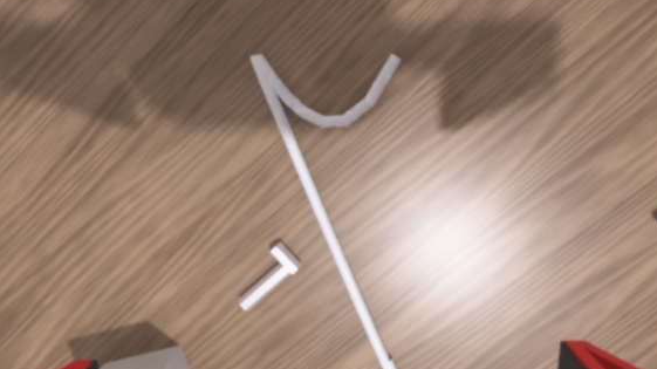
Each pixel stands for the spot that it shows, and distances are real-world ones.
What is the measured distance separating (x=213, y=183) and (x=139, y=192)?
3.5 cm

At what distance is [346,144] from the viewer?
0.818ft

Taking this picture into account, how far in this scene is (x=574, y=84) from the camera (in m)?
0.24

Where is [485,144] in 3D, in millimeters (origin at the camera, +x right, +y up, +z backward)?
(67, 17, -244)

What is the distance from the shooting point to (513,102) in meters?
0.24

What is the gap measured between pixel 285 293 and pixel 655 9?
19.4 cm

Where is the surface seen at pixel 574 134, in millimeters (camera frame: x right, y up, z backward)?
(102, 21, -240)

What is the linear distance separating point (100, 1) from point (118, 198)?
8.7cm

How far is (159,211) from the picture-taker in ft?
0.86

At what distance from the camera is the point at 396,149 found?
0.813ft

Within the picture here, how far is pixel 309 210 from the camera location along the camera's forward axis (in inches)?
10.09

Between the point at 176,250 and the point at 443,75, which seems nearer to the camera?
the point at 443,75

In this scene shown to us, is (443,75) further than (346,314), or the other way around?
(346,314)

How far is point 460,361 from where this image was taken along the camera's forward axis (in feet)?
0.87

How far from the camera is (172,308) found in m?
0.27

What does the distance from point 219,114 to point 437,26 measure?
0.327 feet

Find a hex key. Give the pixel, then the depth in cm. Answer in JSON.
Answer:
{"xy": [272, 277], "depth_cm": 25.7}

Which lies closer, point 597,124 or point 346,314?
point 597,124
